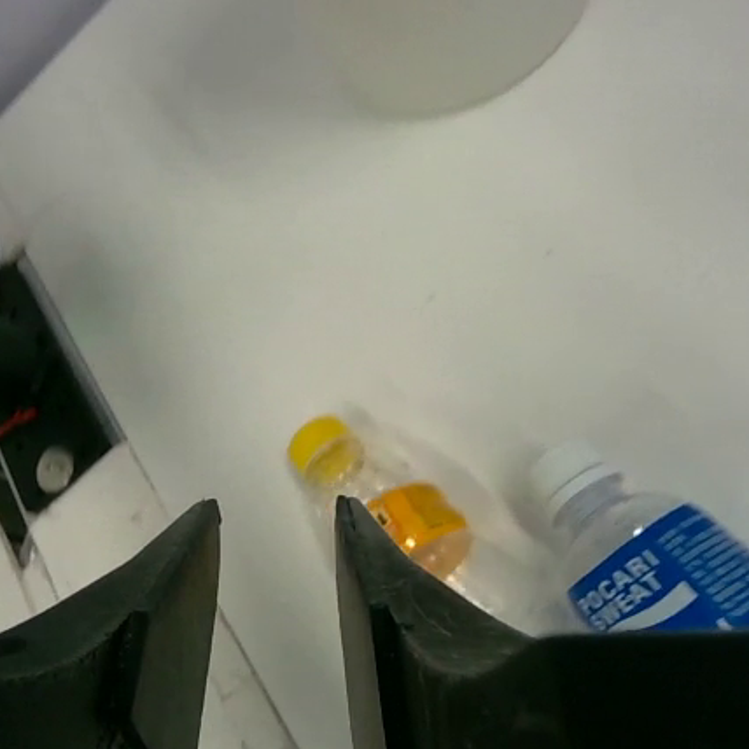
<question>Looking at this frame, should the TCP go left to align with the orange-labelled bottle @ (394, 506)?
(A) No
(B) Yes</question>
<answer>A</answer>
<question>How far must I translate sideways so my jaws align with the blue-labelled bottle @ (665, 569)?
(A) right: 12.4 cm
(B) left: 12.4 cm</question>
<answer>A</answer>
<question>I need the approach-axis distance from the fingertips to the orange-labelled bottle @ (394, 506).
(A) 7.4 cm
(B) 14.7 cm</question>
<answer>A</answer>
